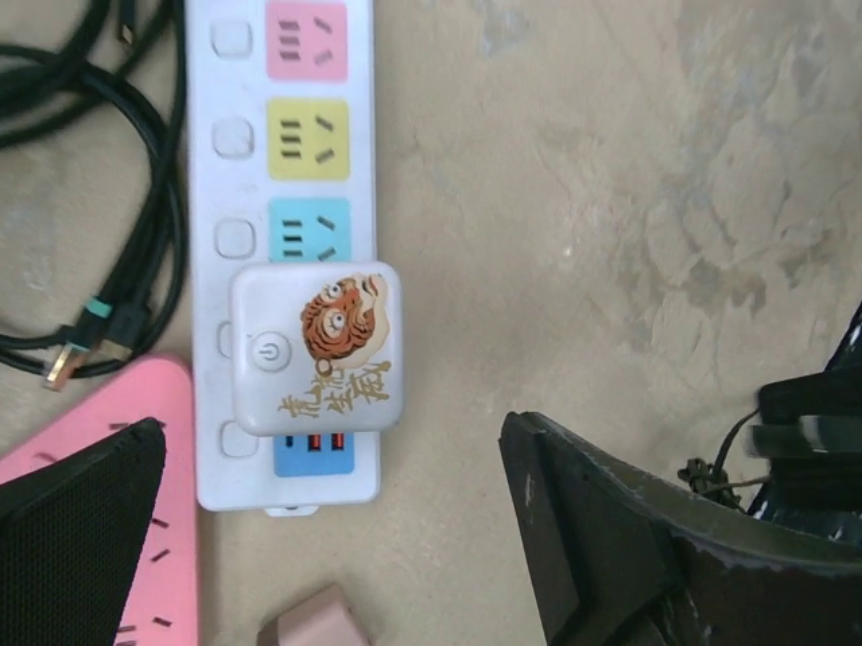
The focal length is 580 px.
In terms of width, is the white cube socket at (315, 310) larger than 2.6 cm?
=> yep
Toward which side of the image, left or right, must the white power strip move to be horizontally centred?
=> right
To reach the white power strip, which vertical direction in the picture must the white cube socket travel?
=> up
